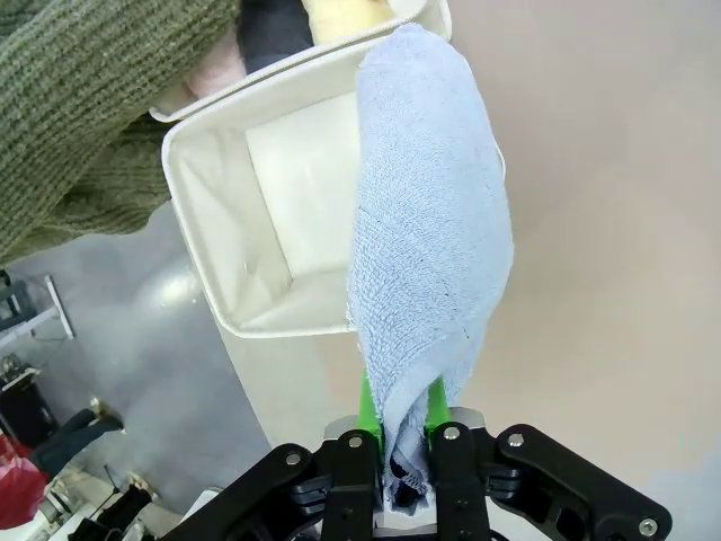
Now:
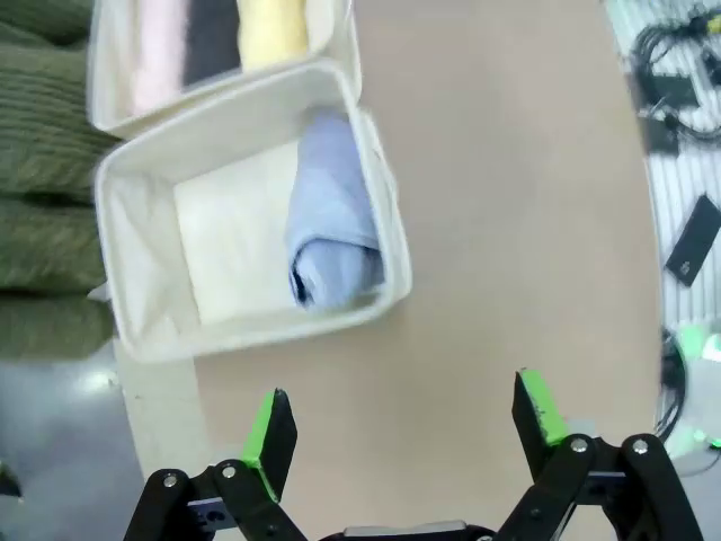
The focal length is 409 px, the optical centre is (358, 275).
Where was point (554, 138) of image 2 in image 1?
[666, 78]
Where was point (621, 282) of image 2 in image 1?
out of view
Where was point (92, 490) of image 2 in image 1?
[191, 405]
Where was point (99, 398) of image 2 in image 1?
[186, 317]
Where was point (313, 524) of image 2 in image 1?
hidden
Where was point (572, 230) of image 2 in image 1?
[682, 178]
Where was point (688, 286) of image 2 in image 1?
out of view
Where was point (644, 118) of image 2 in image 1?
out of view
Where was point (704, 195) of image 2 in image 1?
out of view
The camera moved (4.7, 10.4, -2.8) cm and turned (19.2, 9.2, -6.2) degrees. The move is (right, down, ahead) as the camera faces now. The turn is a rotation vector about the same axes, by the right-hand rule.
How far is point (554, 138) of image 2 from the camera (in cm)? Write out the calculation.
In image 1: (666, 78)
Lens distortion: too large to triangulate
Estimated depth ≈ 41.3 cm
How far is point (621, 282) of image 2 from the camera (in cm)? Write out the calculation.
In image 1: out of view, so can't triangulate
Estimated depth ≈ 40.8 cm
